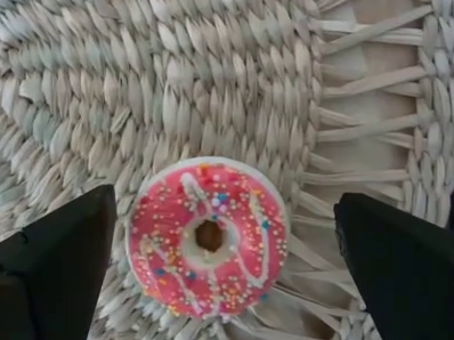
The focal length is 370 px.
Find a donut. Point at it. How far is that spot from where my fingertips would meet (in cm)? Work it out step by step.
Where the fingertips would meet: pixel (230, 203), depth ≈ 11.0 cm
Donut: pixel (208, 239), depth ≈ 10.9 cm
Ahead = object depth - fingertip depth = 10.9 - 11.0 = -0.1 cm
Right of the fingertips ≈ -0.7 cm
Down from the fingertips ≈ 1.0 cm
Straight-line distance = √(ahead² + right² + down²) = √((-0.1)² + (-0.7)² + 1.0²) = 1.2 cm
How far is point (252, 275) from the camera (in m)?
0.10
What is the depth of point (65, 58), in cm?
11.8
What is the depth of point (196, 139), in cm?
12.0
